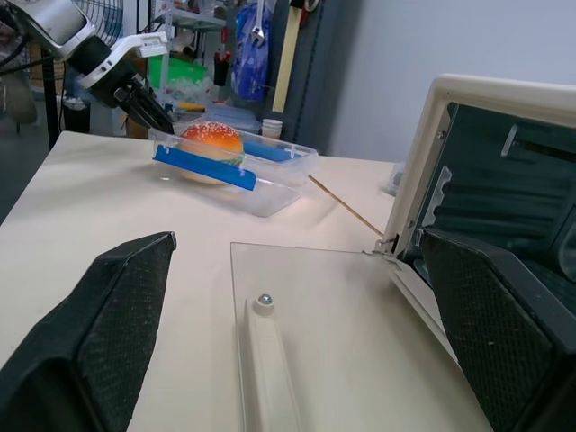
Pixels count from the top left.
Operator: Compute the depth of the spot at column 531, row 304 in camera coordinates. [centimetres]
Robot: 6 cm.
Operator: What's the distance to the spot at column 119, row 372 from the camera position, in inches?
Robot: 3 in.
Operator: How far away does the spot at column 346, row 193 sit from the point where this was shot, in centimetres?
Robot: 57 cm.
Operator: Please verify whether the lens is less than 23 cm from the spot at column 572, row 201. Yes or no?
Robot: No.
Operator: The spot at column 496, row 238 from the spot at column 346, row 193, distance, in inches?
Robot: 10 in.
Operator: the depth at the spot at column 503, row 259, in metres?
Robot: 0.07 m.
